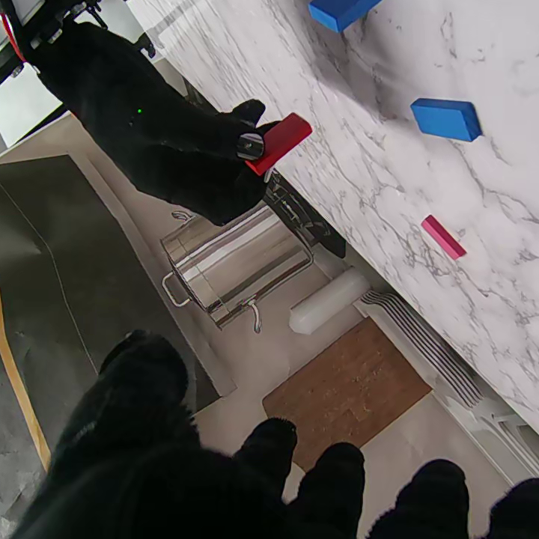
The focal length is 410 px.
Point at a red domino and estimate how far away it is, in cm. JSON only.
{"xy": [285, 135], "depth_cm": 24.7}
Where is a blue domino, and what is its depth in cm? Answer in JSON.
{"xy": [445, 118], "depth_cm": 22.1}
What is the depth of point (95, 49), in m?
0.225
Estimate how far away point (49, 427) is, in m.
0.733
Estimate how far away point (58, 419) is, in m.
0.736
